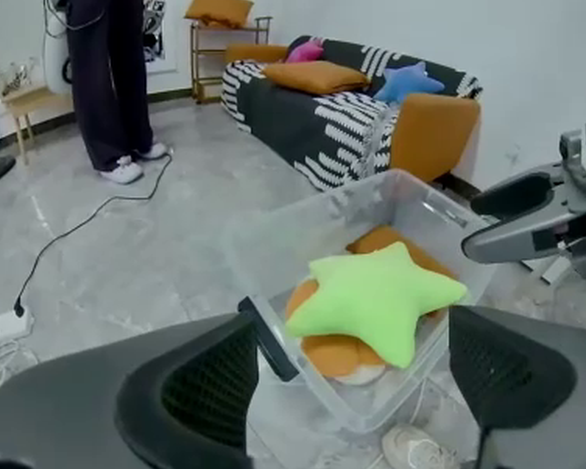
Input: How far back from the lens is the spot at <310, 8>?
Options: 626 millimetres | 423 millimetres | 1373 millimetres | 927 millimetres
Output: 1373 millimetres
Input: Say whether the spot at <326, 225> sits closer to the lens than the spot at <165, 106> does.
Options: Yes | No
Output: Yes
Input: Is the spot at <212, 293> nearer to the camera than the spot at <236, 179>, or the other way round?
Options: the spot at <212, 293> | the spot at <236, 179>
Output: the spot at <212, 293>
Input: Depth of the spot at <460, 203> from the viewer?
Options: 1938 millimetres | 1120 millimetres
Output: 1120 millimetres
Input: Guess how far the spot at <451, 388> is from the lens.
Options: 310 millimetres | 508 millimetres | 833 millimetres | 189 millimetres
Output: 508 millimetres
